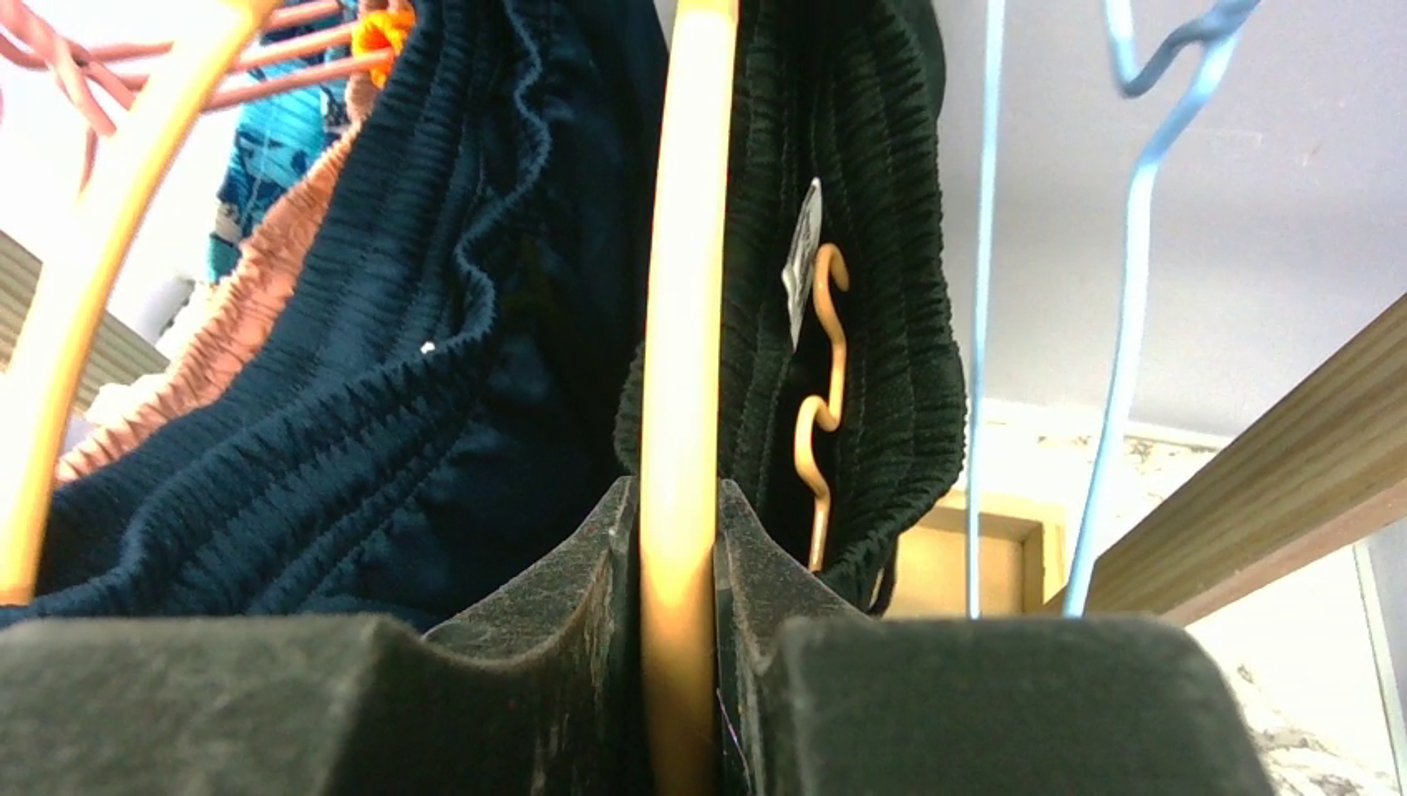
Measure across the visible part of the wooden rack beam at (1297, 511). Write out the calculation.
True size ≈ 4.7 cm
Edges: (1235, 439), (1331, 551)
Apparent size = √((1331 − 1235)² + (551 − 439)²) = 148 px
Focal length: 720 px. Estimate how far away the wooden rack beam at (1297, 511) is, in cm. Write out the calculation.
Depth = focal length × true size ÷ apparent size = 720 × 4.7 ÷ 148 = 22.9 cm
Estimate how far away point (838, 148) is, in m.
0.196
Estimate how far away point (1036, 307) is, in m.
0.509
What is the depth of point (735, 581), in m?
0.090
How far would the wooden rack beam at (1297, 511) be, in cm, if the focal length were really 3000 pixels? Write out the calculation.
Depth = focal length × true size ÷ apparent size = 3000 × 4.7 ÷ 148 = 95.3 cm
